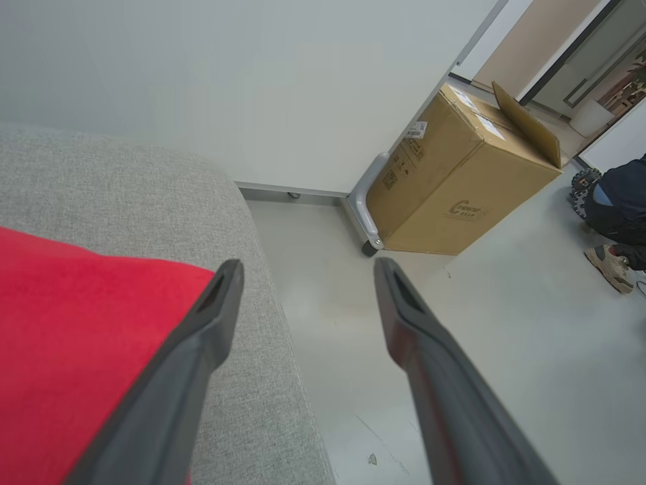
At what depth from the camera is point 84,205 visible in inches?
9.36

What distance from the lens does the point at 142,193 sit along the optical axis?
27.7 centimetres

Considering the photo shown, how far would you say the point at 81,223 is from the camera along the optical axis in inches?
8.98

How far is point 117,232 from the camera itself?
0.240 m

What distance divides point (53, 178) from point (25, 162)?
2.4cm

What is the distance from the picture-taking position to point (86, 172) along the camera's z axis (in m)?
0.257

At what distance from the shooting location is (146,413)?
5.8 cm

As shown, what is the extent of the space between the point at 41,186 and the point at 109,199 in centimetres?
4.7

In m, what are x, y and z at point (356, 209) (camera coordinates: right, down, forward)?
(0.097, -0.097, 0.994)

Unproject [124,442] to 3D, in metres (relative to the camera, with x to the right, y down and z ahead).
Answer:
(-0.034, 0.035, 0.054)

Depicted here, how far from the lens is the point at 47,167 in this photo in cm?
23.8

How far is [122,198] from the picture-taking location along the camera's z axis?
262 mm
